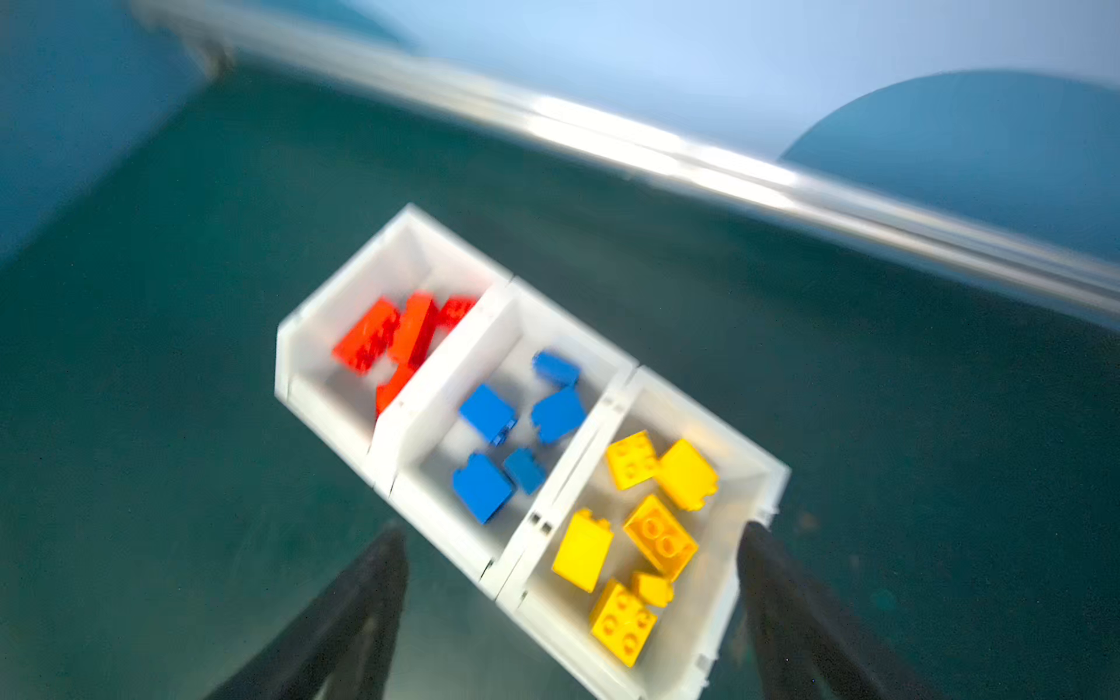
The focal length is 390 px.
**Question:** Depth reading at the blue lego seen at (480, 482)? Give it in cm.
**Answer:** 31.0 centimetres

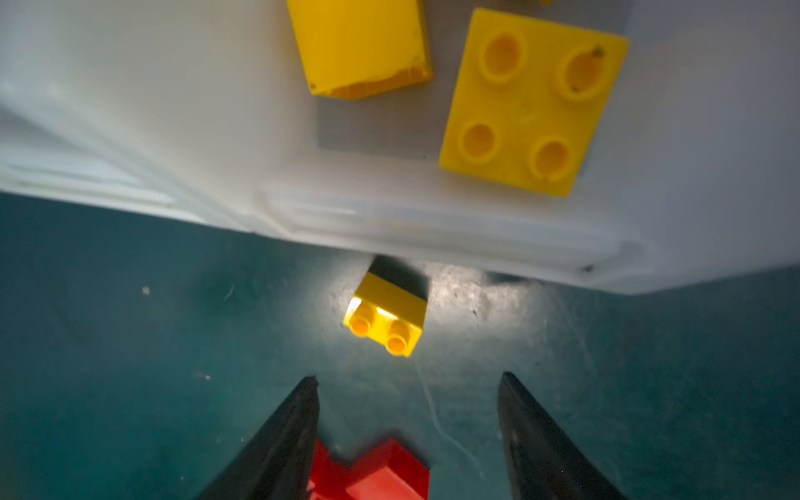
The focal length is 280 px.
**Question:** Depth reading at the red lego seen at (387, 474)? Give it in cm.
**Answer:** 15.5 centimetres

